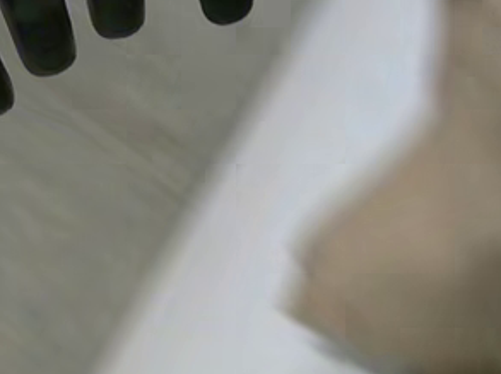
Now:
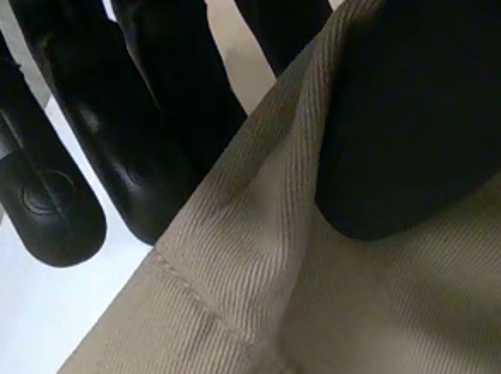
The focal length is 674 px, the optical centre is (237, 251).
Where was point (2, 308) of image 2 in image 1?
out of view
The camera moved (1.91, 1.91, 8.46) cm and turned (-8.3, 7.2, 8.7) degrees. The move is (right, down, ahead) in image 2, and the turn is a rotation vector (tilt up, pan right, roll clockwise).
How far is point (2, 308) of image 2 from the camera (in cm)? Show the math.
Same point in image 1: out of view, so can't triangulate
Estimated depth: about 61.2 cm
